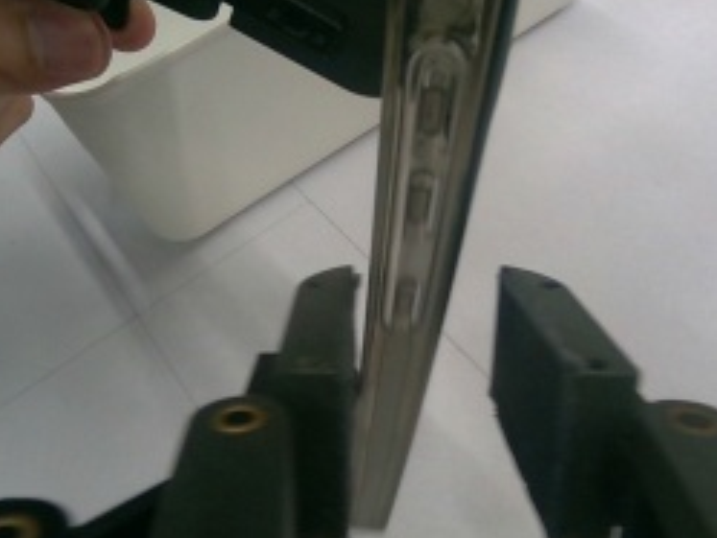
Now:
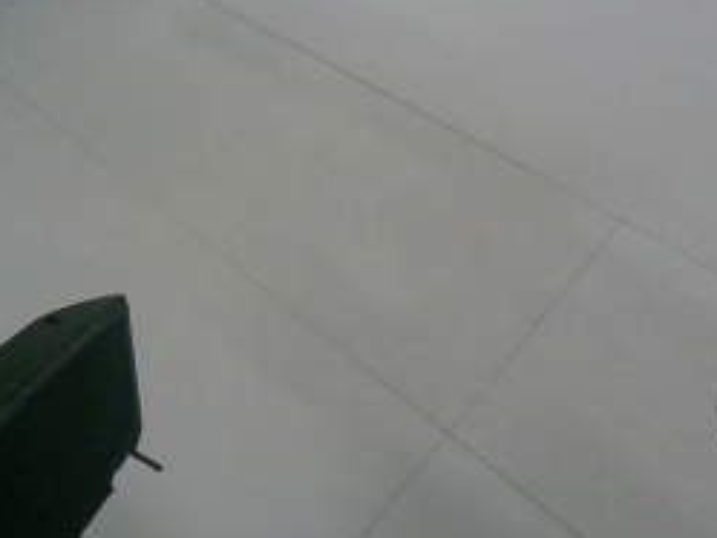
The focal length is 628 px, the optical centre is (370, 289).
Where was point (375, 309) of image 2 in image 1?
out of view
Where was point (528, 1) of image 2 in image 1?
out of view
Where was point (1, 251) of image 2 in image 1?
out of view
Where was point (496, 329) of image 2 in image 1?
out of view
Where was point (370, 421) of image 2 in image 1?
out of view
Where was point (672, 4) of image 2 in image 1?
out of view
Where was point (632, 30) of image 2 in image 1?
out of view
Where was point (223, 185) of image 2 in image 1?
out of view
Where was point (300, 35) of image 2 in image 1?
hidden
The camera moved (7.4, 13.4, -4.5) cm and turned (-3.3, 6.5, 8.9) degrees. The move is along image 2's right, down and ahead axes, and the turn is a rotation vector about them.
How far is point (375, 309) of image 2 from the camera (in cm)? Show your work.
In image 1: out of view, so can't triangulate
Estimated depth ≈ 20.6 cm
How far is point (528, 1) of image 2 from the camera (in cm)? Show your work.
In image 1: out of view, so can't triangulate
Estimated depth ≈ 26.5 cm
